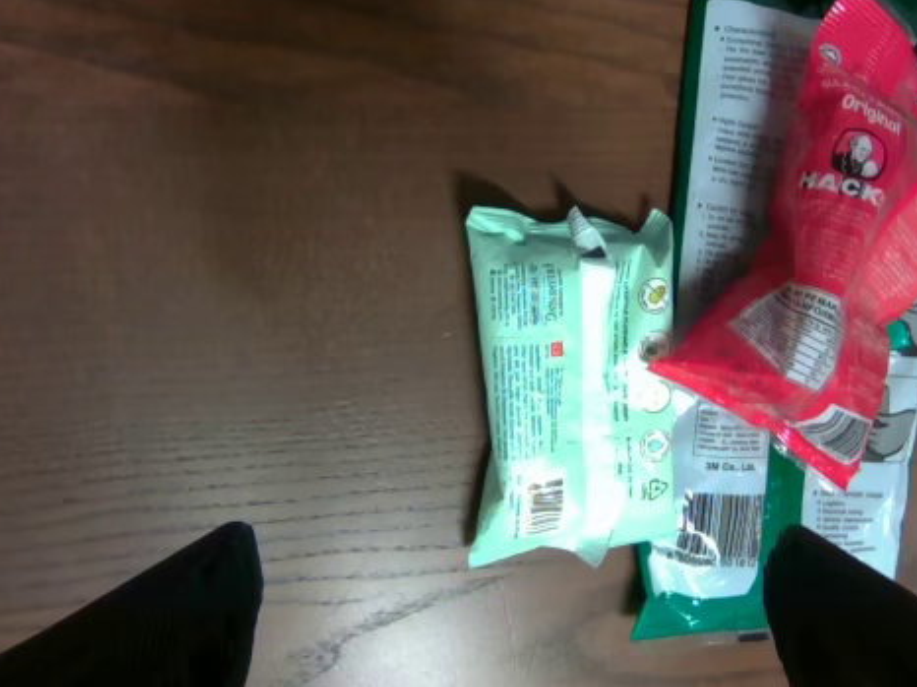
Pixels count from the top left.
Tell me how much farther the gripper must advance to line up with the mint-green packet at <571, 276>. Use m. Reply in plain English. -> 0.137 metres forward.
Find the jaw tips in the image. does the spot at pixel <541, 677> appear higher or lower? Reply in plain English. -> In the image, the spot at pixel <541, 677> appears lower than the jaw tips.
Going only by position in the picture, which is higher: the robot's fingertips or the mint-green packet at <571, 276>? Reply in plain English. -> In the picture, the mint-green packet at <571, 276> appears higher than the robot's fingertips.
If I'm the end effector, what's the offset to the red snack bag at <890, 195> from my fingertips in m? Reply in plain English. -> I'd say 0.129 metres right, 0.020 metres up and 0.142 metres forward.
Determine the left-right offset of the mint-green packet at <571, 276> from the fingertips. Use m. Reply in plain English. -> I'd say 0.022 metres right.
